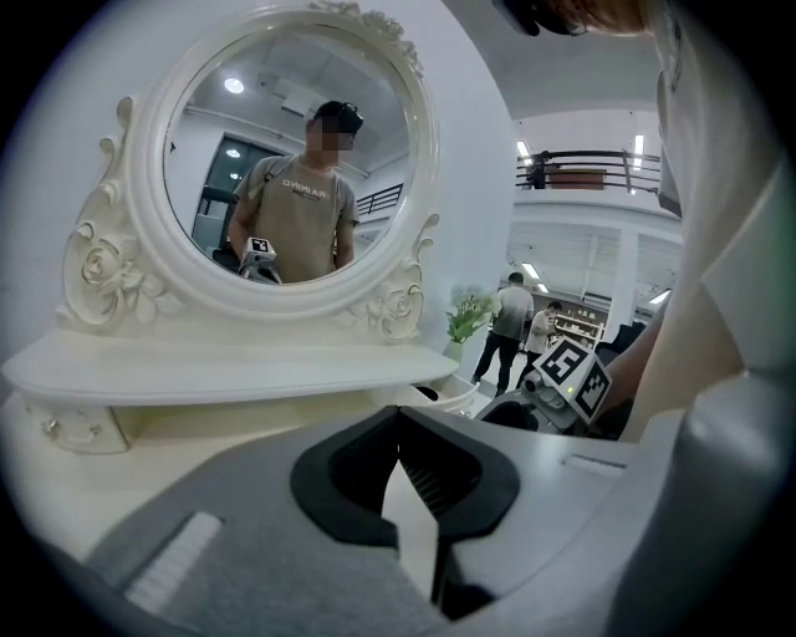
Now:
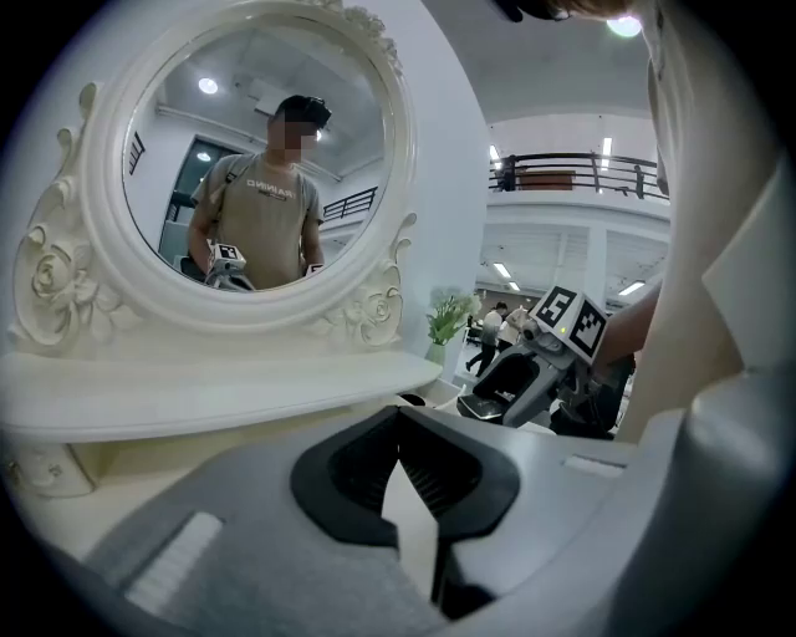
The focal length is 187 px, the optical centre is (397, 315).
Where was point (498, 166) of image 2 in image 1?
[527, 162]
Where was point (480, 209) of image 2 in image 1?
[506, 209]
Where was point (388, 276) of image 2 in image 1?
[410, 274]
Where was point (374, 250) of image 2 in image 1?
[398, 249]
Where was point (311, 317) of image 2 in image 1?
[337, 309]
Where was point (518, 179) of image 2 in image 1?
[547, 177]
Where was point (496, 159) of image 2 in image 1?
[526, 156]
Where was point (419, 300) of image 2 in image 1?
[440, 298]
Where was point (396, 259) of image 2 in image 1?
[418, 258]
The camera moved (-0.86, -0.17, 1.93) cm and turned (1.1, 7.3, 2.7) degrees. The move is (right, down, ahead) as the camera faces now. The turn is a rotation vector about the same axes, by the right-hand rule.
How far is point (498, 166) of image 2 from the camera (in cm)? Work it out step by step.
In image 1: (527, 162)
Lens distortion: too large to triangulate
Estimated depth ≈ 268.2 cm
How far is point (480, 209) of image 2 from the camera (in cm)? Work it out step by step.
In image 1: (506, 209)
Lens distortion: too large to triangulate
Estimated depth ≈ 79.6 cm
